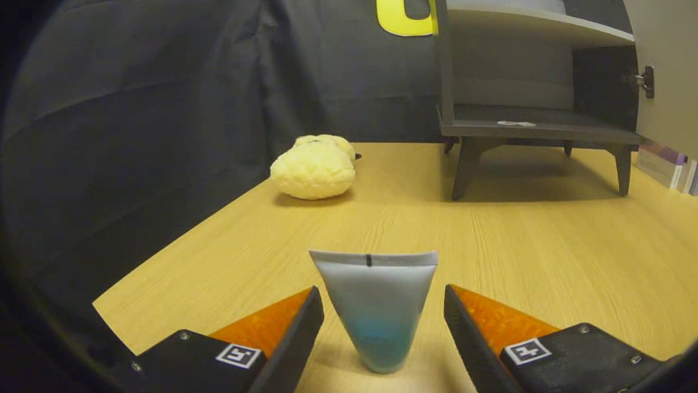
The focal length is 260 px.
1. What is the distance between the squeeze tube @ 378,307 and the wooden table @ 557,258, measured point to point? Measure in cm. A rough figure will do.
23
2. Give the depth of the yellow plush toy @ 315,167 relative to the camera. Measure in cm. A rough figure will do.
40
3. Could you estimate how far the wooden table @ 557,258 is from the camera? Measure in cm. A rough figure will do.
21
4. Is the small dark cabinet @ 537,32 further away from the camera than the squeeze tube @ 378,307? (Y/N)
Y
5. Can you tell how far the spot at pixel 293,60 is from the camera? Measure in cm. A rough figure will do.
83
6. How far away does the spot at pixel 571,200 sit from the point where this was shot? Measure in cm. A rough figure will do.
31
